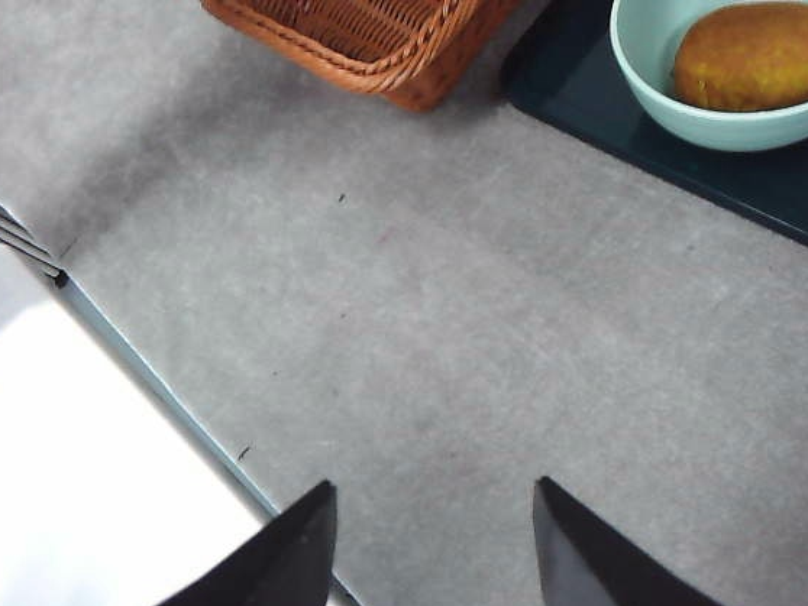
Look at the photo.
alignment offset from the tool axis to the fruit @ <762, 57> - 13.8 centimeters to the right, 8.6 centimeters up.
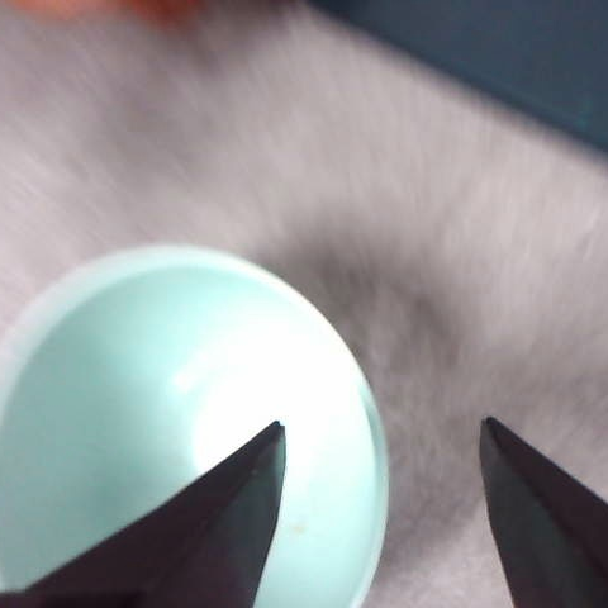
alignment offset from the tool axis to the plate @ <598, 89> - 7.1 centimeters to the right, 6.9 centimeters up.
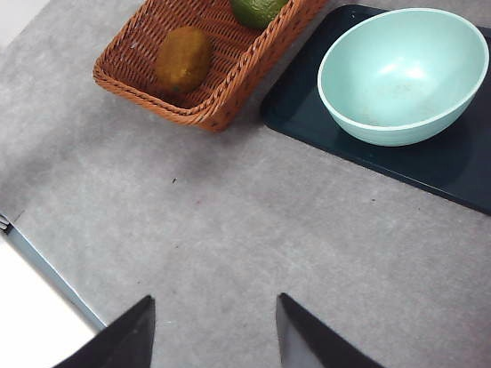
alignment offset from the tool axis to the small brownish-orange oval fruit @ <181, 60> - 3.4 centimeters to the left, 6.8 centimeters up.
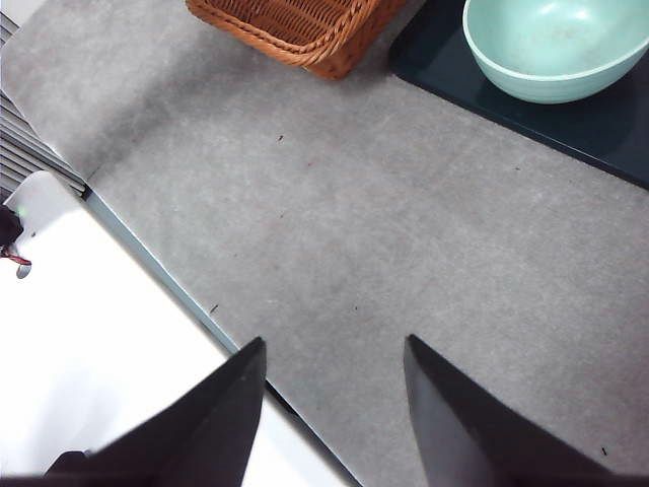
alignment offset from the tool axis to the plate @ <608, 117> - 18.5 centimeters to the right, 3.9 centimeters up.
